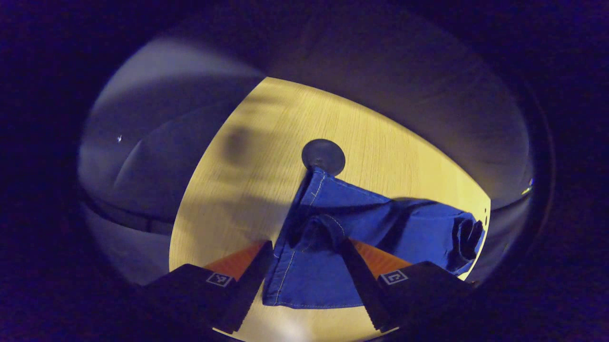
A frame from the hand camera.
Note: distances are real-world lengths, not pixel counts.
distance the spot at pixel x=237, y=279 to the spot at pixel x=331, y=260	123mm
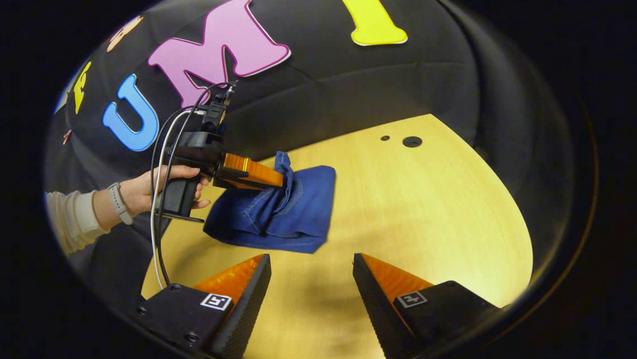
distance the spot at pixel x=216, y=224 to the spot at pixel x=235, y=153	319mm
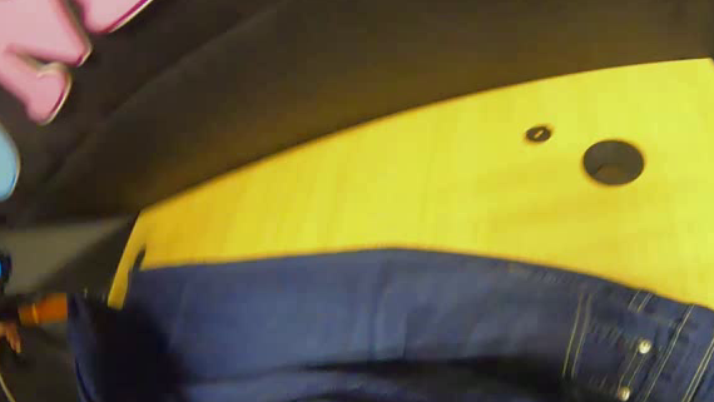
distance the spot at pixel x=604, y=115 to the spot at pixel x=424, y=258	207mm
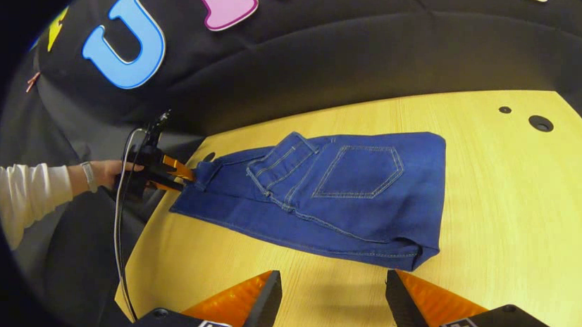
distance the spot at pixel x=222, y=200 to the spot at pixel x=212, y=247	124mm
